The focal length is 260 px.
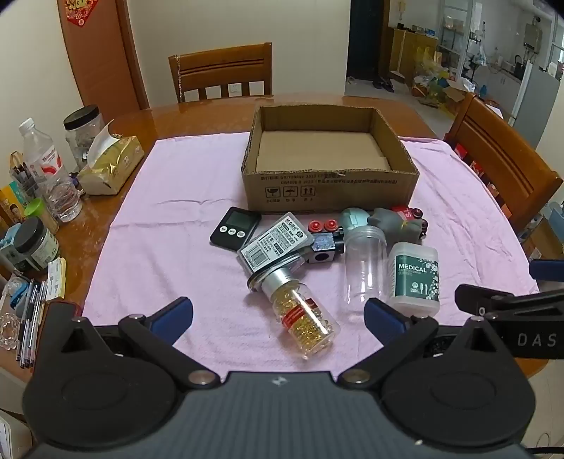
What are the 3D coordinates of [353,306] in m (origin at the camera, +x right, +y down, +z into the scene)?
(0.087, 0.081, 0.294)

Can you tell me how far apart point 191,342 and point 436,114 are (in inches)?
135.27

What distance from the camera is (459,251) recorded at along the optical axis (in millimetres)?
343

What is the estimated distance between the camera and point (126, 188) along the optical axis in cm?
45.7

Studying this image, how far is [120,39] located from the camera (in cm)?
137.0

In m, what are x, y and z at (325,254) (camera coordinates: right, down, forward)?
(0.059, 0.021, 0.328)

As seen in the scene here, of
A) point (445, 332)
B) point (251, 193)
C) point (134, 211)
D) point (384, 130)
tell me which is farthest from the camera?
point (384, 130)

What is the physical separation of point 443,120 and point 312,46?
1817 millimetres

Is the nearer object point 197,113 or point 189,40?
point 197,113

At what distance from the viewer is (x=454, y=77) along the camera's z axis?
8.695ft

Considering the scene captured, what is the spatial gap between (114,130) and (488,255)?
0.979m

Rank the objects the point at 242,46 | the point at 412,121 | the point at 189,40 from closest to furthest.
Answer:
the point at 412,121
the point at 242,46
the point at 189,40

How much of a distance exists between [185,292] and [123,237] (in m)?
0.162

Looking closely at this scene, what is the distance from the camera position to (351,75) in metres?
3.171

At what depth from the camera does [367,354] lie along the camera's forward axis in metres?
0.263

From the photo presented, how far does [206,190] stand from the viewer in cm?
43.6

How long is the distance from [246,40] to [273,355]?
7.327 feet

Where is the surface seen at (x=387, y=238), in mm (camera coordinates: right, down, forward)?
(141, 0, 322)

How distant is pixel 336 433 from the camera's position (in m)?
0.041

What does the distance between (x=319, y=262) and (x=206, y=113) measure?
54.9 centimetres

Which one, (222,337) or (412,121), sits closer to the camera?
(222,337)

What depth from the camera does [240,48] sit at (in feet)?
2.594

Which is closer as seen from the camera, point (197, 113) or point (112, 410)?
point (112, 410)
